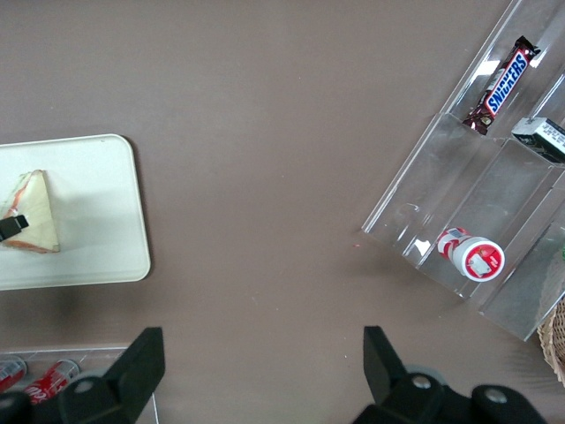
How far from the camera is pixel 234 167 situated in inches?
23.33

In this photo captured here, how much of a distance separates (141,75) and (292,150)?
0.905 ft

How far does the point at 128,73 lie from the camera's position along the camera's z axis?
578 mm

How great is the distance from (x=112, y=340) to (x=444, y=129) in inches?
27.37

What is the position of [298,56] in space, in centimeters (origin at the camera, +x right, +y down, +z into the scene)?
(1.7, -24.2, 55.7)

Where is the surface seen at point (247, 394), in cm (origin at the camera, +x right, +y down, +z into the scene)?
(-7.5, 34.7, 66.0)

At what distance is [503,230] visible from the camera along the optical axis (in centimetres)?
57.9

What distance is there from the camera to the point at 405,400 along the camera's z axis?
9.3cm

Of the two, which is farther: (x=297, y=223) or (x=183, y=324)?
(x=183, y=324)

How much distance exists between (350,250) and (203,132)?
319mm

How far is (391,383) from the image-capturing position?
10.3cm

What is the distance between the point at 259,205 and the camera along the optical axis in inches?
23.64

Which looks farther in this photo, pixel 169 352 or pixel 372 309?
pixel 169 352

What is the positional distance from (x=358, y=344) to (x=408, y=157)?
1.129 ft

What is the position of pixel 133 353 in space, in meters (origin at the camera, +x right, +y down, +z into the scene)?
(-0.052, 0.048, 0.118)

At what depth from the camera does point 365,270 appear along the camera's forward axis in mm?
608

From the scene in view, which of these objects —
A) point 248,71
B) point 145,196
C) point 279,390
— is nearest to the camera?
point 248,71

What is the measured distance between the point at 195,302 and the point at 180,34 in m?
0.46

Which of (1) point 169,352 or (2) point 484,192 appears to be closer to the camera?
(2) point 484,192

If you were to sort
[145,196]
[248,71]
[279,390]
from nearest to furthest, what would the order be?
[248,71] → [145,196] → [279,390]

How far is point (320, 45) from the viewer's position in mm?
553

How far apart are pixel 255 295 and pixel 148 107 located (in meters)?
0.37

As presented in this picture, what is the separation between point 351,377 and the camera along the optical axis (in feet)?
2.11
